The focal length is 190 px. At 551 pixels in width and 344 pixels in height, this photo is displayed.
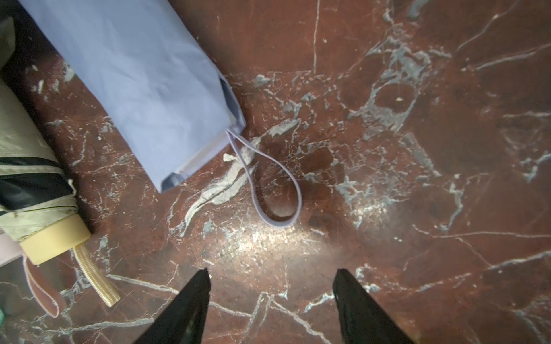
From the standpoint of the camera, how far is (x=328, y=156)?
127 mm

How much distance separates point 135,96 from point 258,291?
0.509 ft

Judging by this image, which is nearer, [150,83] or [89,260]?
[150,83]

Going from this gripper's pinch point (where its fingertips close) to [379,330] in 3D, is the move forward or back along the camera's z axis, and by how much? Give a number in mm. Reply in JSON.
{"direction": "back", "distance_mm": 35}

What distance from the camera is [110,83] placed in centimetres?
11.7

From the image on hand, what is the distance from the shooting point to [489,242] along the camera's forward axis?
0.380 ft

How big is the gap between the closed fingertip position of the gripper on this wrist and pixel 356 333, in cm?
4.0

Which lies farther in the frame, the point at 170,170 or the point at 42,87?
the point at 42,87

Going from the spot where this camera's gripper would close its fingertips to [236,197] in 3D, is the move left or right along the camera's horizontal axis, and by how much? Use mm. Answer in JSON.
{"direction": "left", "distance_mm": 27}

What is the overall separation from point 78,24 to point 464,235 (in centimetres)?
25.9

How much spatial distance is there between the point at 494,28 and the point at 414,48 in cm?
3.7

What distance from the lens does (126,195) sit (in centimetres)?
16.8

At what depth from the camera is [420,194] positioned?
0.393 feet

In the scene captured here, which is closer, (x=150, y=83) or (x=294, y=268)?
(x=150, y=83)

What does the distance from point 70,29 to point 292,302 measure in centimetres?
22.4

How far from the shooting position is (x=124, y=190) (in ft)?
0.55

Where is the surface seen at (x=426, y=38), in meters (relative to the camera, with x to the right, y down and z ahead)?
(0.086, -0.067, 0.107)

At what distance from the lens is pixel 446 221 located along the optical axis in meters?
0.12

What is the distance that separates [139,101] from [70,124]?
0.11 m

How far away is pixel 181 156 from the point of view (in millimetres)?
121

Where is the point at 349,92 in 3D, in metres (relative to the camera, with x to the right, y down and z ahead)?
(0.049, -0.044, 0.119)

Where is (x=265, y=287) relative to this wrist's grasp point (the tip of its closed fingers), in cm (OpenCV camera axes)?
(-0.5, 3.7, 5.8)

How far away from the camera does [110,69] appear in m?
0.11

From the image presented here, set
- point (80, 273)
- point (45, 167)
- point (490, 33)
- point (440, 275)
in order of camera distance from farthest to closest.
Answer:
point (80, 273) > point (45, 167) > point (440, 275) > point (490, 33)

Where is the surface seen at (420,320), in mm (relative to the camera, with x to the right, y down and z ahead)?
(102, 96, 132)

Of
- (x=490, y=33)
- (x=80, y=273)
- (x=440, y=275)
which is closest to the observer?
(x=490, y=33)

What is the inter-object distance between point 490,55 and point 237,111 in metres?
0.14
